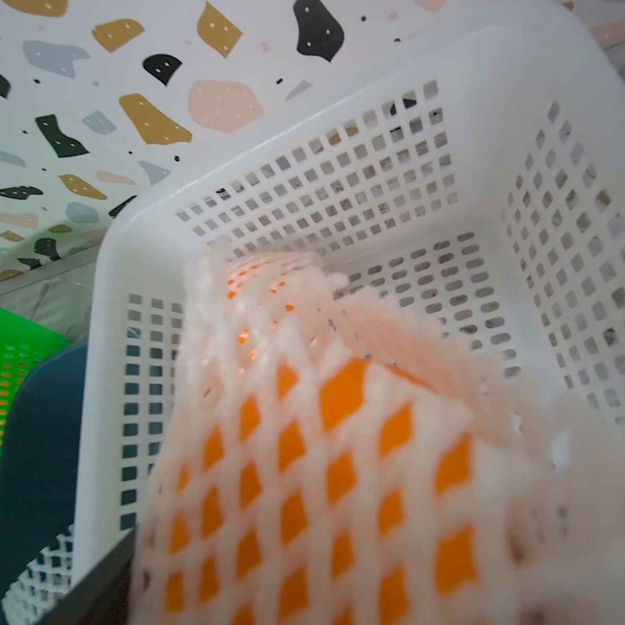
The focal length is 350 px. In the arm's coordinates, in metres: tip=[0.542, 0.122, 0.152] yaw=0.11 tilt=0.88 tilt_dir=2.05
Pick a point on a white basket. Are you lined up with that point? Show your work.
White basket: at (475, 176)
Spot straight below the gripper: (419, 474)
Offset right in the image: about 0.050 m
Offset up in the image: about 0.153 m
Image right, in the arm's axes = (cos(yaw), sin(yaw)) = (cos(0.11), sin(0.11)) = (0.994, 0.110)
Image up, in the arm's axes = (-sin(yaw), cos(yaw)) = (-0.110, 0.994)
Move = offset right * image right + offset up * image up = 0.050 * (0.994, 0.110) + 0.153 * (-0.110, 0.994) = (0.033, 0.158) m
New position = tip + move = (0.542, 0.122) + (0.033, 0.158) = (0.575, 0.280) m
Distance to move = sqrt(0.033^2 + 0.158^2) = 0.161 m
Lined up (within 0.02 m)? 0.161 >= 0.02, so no
